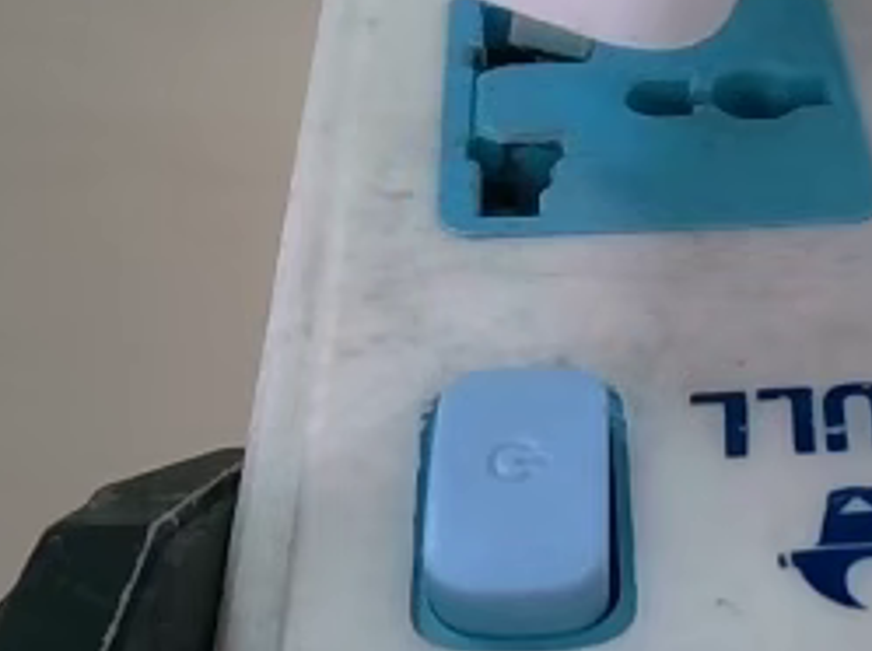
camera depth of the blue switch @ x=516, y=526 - 7.9 cm
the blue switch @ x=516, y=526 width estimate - 1.1 cm
